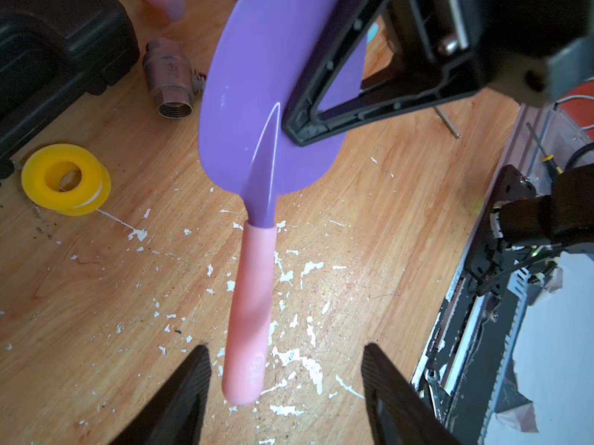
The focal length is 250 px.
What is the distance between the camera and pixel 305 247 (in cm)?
29.8

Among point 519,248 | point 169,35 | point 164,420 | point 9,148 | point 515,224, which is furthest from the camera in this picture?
point 519,248

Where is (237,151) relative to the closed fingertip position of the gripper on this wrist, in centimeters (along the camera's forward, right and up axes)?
(0.9, -2.1, 7.7)

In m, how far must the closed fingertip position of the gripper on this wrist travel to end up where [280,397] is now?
0.21

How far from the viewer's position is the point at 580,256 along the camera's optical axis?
1.514ft

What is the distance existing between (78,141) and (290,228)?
0.766 feet

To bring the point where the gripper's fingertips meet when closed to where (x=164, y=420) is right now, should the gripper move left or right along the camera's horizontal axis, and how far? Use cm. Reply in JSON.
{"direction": "left", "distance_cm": 2.9}

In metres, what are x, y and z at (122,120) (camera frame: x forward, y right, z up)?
(0.251, -0.185, 0.101)

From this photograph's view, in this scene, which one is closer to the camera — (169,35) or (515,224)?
(169,35)

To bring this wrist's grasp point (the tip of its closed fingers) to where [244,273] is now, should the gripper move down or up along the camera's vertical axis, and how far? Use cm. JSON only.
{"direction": "up", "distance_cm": 2.5}

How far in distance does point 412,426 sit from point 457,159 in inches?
16.99

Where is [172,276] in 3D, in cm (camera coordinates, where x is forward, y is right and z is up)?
(24.7, -12.6, -5.0)

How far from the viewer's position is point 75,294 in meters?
0.22

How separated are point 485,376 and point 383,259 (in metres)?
0.21

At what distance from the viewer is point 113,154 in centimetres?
24.3

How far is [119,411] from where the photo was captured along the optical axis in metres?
0.22

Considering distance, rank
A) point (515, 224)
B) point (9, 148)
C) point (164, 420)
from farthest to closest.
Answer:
point (515, 224)
point (9, 148)
point (164, 420)

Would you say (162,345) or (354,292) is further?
(354,292)

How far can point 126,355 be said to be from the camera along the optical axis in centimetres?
22.5

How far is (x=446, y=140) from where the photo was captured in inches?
15.93

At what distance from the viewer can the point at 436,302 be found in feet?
1.15

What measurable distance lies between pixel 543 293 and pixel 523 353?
101 millimetres

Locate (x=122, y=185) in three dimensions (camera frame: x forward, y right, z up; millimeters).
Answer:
(243, -178, 35)

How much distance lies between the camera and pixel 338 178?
0.33 m

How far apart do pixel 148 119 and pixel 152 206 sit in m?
0.09

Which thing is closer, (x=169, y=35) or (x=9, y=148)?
(x=9, y=148)

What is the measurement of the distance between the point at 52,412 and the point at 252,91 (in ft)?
0.96
